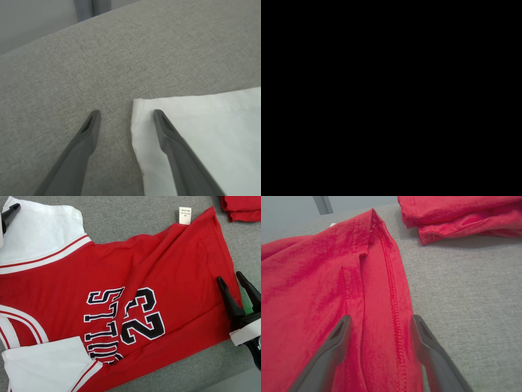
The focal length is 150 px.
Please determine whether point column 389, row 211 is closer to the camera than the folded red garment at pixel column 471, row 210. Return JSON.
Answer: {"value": false}
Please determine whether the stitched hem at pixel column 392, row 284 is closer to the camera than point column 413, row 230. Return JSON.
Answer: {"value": true}
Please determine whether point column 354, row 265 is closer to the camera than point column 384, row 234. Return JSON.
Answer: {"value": true}
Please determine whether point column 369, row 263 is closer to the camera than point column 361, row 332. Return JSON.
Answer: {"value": false}
